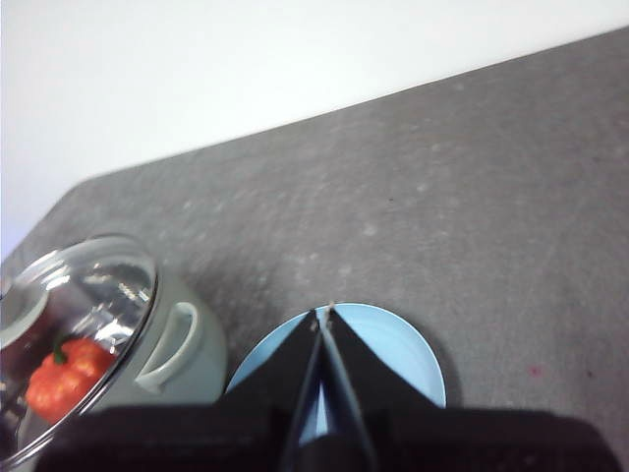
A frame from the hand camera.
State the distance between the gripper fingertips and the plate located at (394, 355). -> Approximately 0.278 m
